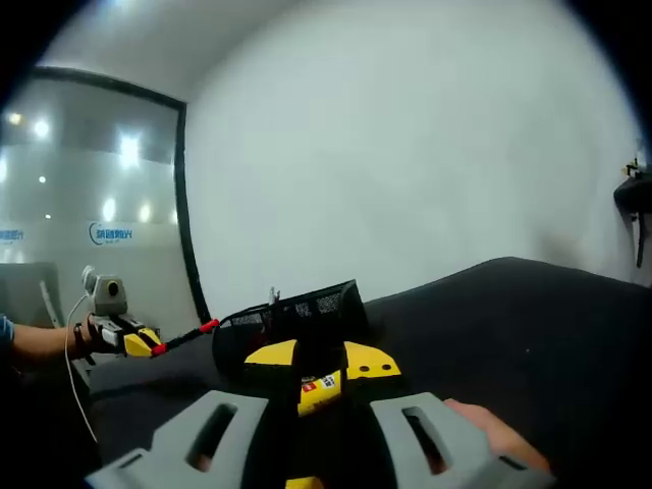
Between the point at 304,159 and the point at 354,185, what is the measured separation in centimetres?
20.9

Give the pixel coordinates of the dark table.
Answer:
(530,326)

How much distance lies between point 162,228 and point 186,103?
1.053m

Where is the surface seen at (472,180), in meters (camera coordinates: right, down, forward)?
(0.411, -0.176, 0.475)

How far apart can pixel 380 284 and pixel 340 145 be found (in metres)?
0.454

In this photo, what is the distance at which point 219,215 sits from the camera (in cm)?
89.5

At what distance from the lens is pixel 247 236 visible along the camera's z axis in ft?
2.684

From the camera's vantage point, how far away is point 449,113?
1.568 ft

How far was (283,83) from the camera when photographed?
29.18 inches

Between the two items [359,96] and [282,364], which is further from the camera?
[359,96]

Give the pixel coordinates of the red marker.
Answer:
(191, 335)

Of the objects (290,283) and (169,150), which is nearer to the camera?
(290,283)

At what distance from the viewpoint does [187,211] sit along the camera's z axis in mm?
1031

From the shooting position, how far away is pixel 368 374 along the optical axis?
0.248 feet

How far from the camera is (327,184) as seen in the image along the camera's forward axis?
0.666m

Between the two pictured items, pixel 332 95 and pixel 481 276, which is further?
pixel 332 95

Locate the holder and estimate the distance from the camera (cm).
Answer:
(295, 316), 31.9 cm

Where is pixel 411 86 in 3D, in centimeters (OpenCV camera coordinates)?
(28.5, -51.8, 52.0)

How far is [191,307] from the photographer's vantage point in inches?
36.34

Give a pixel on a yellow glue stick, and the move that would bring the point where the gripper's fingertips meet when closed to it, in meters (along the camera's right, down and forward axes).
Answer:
[318, 389], offset (-0.016, 0.078, 0.037)

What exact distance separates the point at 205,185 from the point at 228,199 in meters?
0.229
